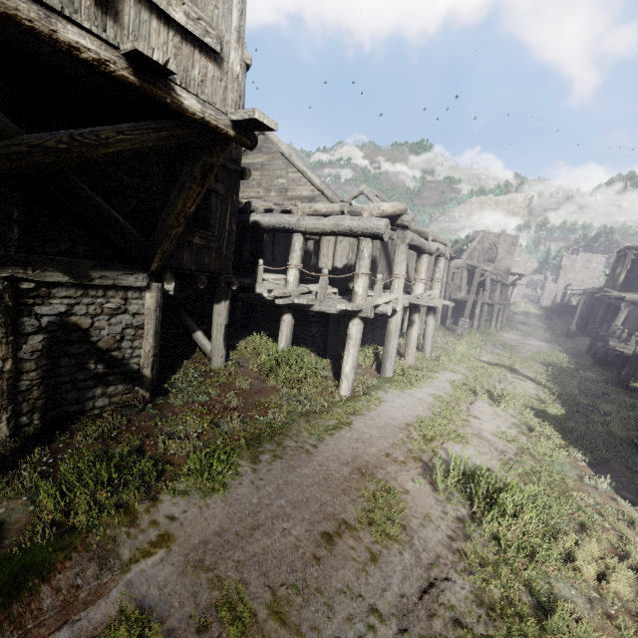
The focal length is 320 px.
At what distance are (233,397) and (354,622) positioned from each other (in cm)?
532

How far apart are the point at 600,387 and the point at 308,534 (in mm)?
16813

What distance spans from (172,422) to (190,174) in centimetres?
462

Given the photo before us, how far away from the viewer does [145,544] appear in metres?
3.80

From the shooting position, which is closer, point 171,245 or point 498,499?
point 498,499

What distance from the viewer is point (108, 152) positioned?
4.31 m

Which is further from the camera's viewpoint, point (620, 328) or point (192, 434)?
point (620, 328)

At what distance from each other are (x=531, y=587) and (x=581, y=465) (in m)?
4.73

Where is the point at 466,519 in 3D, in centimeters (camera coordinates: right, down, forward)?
(218, 298, 473)

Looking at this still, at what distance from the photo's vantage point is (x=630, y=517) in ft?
19.2

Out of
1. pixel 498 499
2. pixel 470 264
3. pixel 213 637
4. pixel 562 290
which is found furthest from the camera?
pixel 562 290

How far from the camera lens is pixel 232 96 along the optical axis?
16.1ft

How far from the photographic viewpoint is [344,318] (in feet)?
39.7

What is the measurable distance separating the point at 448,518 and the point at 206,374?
6.64 metres

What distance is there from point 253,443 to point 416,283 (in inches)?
350

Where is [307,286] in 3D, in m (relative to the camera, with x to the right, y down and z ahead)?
(-0.38, -1.08, 10.61)

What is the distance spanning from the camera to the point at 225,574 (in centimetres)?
359

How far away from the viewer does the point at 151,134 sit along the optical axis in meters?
4.50

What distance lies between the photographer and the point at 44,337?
213 inches

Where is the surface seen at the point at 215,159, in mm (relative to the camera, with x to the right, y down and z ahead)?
(-1712, -2655, 5293)

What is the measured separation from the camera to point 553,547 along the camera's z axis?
4527mm

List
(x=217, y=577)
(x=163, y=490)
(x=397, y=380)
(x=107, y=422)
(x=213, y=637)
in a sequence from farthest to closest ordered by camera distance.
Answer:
(x=397, y=380)
(x=107, y=422)
(x=163, y=490)
(x=217, y=577)
(x=213, y=637)

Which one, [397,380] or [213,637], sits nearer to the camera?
[213,637]
